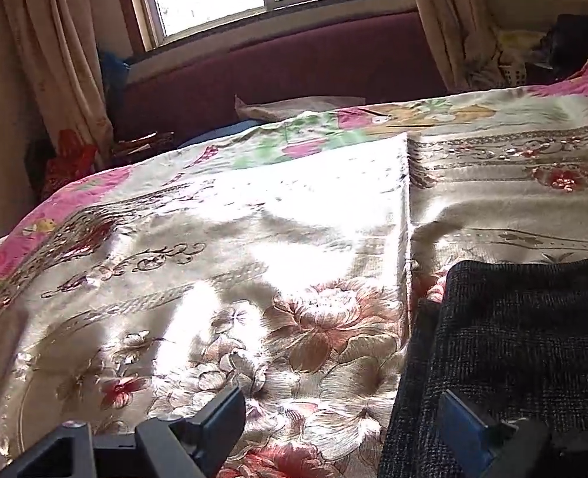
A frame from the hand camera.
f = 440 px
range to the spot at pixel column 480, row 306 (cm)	22.3
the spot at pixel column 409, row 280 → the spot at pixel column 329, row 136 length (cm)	62.4
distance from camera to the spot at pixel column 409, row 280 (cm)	33.9
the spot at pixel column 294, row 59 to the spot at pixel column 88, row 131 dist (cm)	106.4
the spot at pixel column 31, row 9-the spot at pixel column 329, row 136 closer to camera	spot at pixel column 329, row 136
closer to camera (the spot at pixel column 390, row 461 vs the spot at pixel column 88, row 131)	spot at pixel column 390, row 461
